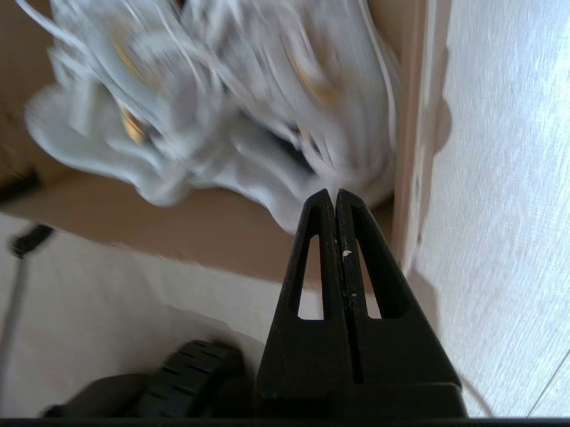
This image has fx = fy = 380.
hey which is further back, pixel <78, 353> or pixel <84, 139>
pixel <78, 353>
Is pixel <512, 379> or pixel <209, 302> the nearer one?
pixel <512, 379>
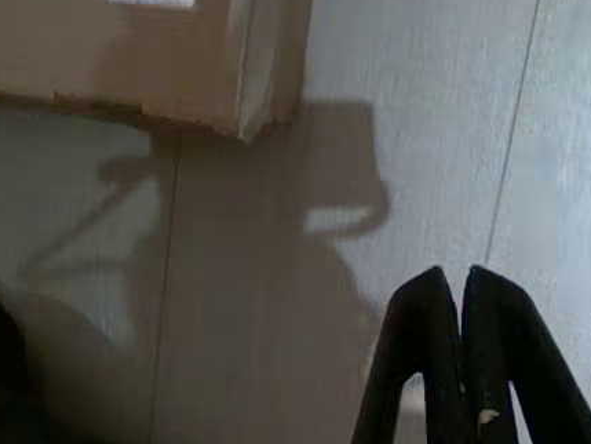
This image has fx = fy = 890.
hey which is further back, pixel <586, 71> or pixel <87, 286>
pixel <87, 286>
Is pixel <305, 190> or pixel <26, 0> the nearer one?
pixel <26, 0>
